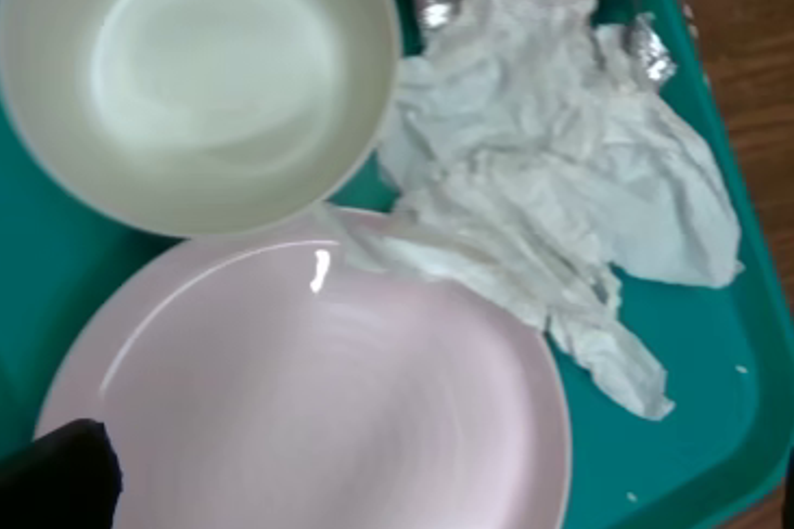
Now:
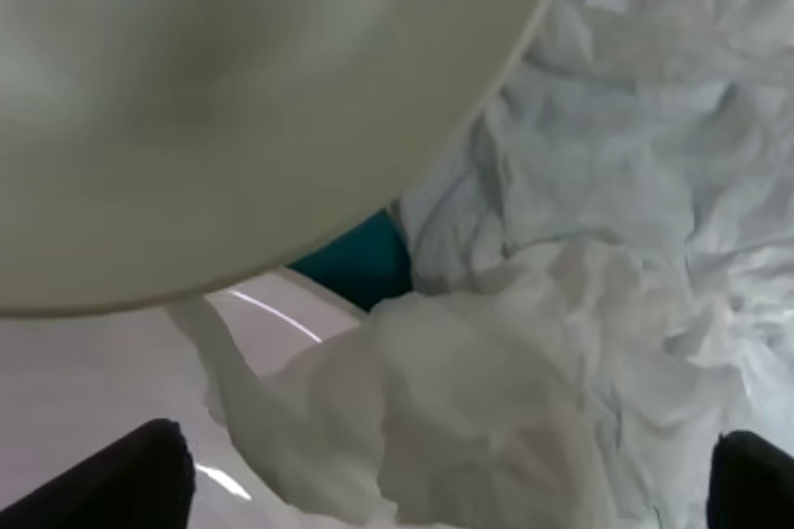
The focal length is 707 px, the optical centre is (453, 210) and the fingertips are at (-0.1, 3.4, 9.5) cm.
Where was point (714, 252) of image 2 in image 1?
[536, 135]
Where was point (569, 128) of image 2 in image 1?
[444, 107]
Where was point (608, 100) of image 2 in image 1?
[453, 91]
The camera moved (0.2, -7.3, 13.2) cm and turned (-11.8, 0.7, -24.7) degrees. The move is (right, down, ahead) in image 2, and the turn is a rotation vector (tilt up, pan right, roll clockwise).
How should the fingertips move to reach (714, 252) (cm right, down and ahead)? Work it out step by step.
Same point in image 1: (536, 135)
Lens distortion: small
Corrected for the turn = (536, 135) rotated by (11.8, -0.7, 24.7) degrees = (587, 29)
Parallax in y = 29 - 252 = -223 px
Pixels from centre = 29 - 210 = -181 px
Depth = (focal length * move down - pixels from centre * move ahead) / parallax = (707 * (-7.3) - (-181) * 13.2) / (-223) = (-5161.1 - (-2389.2)) / (-223) = -2771.9 / (-223) = 12.4 cm
Right of the camera = (x - centre x) * depth / focal length = (714 - 453) * 12.4 / 707 = 4.6 cm
Down from the camera = (y - centre y) * depth / focal length = (252 - 210) * 12.4 / 707 = 0.7 cm
Offset = (right, down, depth) - fingertips = (4.6, 0.7, 12.4) - (-0.1, 3.4, 9.5) = (4.7, -2.7, 2.9) cm
Between the fingers? no
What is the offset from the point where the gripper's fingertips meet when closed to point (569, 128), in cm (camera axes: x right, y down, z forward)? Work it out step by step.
Same point in image 1: (444, 107)
Lens distortion: small
Corrected for the turn = (444, 107) rotated by (11.8, -0.7, 24.7) degrees = (513, -40)
Parallax in y = -40 - 128 = -168 px
Pixels from centre = -40 - 210 = -250 px
Depth = (focal length * move down - pixels from centre * move ahead) / parallax = (707 * (-7.3) - (-250) * 13.2) / (-168) = (-5161.1 - (-3300)) / (-168) = -1861.1 / (-168) = 11.1 cm
Right of the camera = (x - centre x) * depth / focal length = (569 - 453) * 11.1 / 707 = 1.8 cm
Down from the camera = (y - centre y) * depth / focal length = (128 - 210) * 11.1 / 707 = -1.3 cm
Offset = (right, down, depth) - fingertips = (1.8, -1.3, 11.1) - (-0.1, 3.4, 9.5) = (1.9, -4.7, 1.6) cm
Between the fingers? no
